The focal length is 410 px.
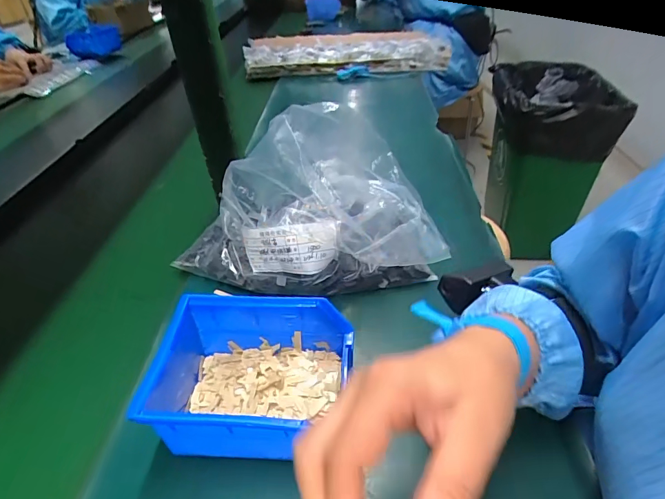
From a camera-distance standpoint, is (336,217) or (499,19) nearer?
(336,217)

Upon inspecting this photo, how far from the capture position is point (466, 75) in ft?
4.99

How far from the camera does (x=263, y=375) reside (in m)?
0.33

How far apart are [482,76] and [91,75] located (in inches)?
60.25

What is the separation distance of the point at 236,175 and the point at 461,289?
0.762 ft

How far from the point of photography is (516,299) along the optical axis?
0.28 metres

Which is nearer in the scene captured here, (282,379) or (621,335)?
(621,335)

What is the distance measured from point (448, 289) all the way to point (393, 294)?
0.10 m

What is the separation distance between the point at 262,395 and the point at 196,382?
0.07m

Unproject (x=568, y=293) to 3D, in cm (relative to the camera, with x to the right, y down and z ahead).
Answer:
(17.7, 3.3, 30.4)

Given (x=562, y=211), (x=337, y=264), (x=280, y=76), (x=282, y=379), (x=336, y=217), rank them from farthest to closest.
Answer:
(x=562, y=211) → (x=280, y=76) → (x=337, y=264) → (x=336, y=217) → (x=282, y=379)

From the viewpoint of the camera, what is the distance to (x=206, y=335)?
351 mm

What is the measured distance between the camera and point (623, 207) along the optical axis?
26.1 cm

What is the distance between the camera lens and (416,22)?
4.900ft

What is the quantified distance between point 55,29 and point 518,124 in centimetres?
212.1

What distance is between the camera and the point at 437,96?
147.1 cm

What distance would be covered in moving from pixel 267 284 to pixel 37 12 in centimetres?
227.6

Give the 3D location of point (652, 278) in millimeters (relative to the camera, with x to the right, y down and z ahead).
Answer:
(193, 17, 245)

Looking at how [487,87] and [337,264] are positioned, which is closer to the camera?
[337,264]

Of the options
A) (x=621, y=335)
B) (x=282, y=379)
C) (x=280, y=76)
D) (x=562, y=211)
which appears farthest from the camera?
(x=562, y=211)

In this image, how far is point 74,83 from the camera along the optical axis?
1.29 metres

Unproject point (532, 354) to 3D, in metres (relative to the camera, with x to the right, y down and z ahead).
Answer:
(0.118, 0.062, 0.240)

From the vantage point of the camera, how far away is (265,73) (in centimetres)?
103.5
